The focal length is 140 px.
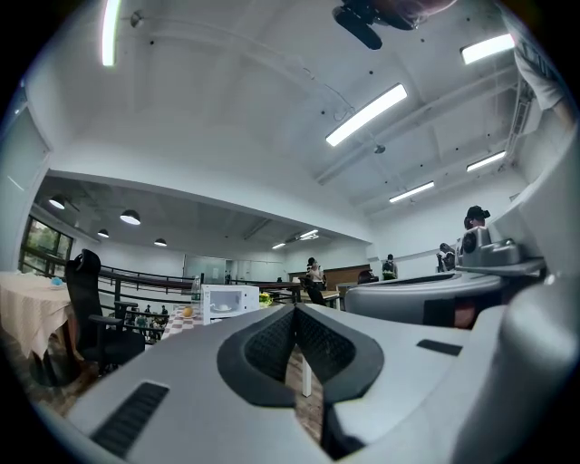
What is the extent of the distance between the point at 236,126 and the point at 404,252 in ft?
18.905

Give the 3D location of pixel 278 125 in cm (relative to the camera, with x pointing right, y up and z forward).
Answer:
(-24.2, 206.1, 217.2)

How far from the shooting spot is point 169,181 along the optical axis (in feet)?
4.616

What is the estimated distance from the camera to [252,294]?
105.5 cm

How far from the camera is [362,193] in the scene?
12.861ft

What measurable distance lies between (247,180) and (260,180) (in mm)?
243

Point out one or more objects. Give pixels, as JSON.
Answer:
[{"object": "microwave", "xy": [228, 303]}]

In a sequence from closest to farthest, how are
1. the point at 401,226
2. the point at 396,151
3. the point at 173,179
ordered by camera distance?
the point at 173,179, the point at 396,151, the point at 401,226

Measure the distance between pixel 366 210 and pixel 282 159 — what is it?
3579mm

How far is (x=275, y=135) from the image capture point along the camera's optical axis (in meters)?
2.373

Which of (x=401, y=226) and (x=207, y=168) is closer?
(x=207, y=168)

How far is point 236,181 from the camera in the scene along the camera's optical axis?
2034 millimetres

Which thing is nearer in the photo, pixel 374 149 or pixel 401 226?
pixel 374 149

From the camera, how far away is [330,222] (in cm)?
321.9

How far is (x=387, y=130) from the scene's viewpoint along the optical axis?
195.2 centimetres

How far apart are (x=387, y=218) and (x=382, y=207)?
42.9cm

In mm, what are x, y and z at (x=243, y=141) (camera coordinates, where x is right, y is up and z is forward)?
(-942, 1821, 2297)

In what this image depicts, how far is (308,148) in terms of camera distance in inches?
104.67
